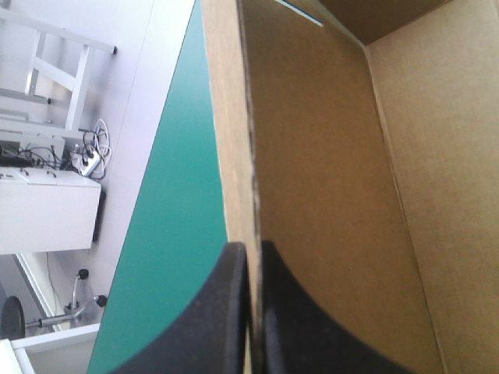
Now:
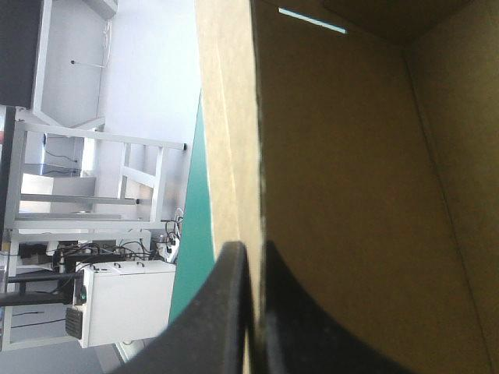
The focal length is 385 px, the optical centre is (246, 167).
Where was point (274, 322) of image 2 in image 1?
on the gripper
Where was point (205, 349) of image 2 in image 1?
on the gripper
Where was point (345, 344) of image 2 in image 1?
on the gripper
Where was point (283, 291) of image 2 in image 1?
on the gripper
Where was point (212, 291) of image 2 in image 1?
on the gripper
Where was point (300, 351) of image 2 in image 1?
on the gripper
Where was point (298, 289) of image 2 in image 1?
on the gripper
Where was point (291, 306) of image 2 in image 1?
on the gripper
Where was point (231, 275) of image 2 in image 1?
on the gripper
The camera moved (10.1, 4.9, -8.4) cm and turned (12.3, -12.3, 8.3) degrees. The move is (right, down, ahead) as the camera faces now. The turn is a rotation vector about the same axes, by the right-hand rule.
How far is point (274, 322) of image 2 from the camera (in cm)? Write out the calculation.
In image 1: it moves with the camera, so can't triangulate
Depth by eye: about 7.5 cm
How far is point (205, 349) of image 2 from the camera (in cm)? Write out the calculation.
In image 1: it moves with the camera, so can't triangulate
Depth by eye: about 6.5 cm
